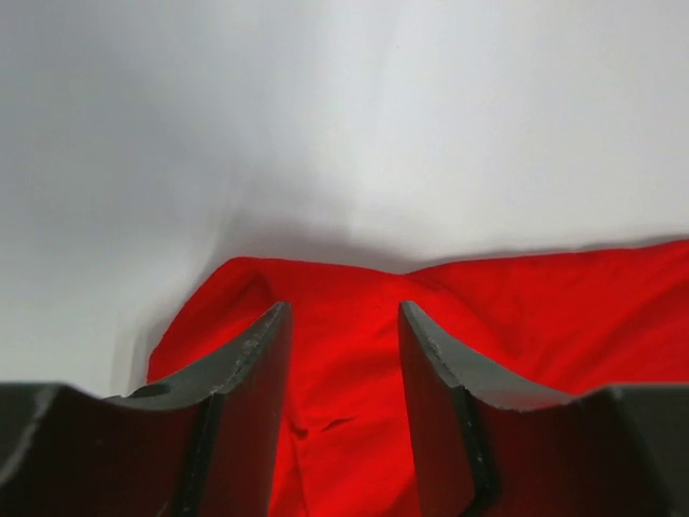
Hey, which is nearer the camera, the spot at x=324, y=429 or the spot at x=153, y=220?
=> spot at x=153, y=220
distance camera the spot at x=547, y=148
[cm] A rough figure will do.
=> 23
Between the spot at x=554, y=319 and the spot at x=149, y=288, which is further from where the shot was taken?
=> spot at x=554, y=319
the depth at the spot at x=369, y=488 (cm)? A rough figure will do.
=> 25
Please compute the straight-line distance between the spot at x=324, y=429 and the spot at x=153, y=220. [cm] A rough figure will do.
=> 13
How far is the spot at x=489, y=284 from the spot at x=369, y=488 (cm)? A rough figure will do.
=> 14
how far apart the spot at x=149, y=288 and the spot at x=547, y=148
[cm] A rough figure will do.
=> 21
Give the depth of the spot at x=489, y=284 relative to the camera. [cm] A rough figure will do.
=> 23
